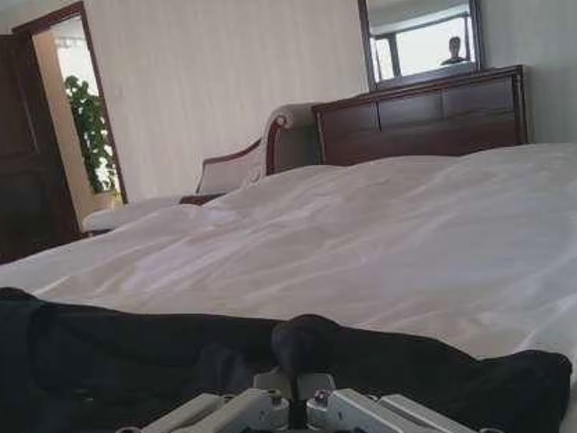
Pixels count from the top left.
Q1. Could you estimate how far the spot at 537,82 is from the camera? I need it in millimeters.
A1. 3186 mm

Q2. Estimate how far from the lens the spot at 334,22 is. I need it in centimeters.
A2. 362.5 cm

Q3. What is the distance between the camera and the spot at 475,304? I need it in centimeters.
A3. 45.4 cm

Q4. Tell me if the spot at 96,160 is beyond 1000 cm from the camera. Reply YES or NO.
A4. NO

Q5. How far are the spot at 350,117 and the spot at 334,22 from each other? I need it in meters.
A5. 0.788 m

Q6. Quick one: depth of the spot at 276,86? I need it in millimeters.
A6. 3905 mm

